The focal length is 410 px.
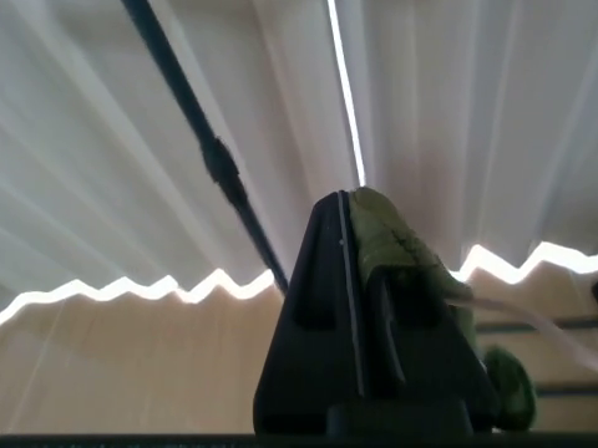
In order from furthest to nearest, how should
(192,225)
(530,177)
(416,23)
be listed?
(192,225)
(530,177)
(416,23)

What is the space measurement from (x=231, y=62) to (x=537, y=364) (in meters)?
1.04

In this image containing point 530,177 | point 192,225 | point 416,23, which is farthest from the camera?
point 192,225

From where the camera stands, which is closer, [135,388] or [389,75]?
[389,75]

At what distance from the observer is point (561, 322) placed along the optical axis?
107.4 cm

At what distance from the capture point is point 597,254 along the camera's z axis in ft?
3.73

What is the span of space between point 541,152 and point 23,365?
5.475 feet

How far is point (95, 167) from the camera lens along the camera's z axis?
921mm

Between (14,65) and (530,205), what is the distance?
112.7cm

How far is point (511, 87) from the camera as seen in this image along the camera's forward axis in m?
0.72

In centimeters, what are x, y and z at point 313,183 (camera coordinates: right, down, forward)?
(3.2, -9.4, 93.5)

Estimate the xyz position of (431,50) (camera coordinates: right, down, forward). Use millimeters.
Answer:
(223, -293, 666)

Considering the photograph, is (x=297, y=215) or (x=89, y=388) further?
(x=89, y=388)

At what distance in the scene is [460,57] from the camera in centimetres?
67.2

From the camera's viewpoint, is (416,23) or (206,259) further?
(206,259)

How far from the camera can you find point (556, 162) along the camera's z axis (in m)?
0.86

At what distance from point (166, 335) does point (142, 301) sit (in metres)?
0.17

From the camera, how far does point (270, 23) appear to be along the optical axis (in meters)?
0.63

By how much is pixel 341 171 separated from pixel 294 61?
28.4cm

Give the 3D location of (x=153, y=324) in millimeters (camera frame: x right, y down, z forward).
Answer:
(-485, 334, 1368)

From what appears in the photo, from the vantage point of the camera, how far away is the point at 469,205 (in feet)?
3.25

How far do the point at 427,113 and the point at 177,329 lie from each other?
1.02 meters

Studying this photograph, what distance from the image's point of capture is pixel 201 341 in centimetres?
129.4
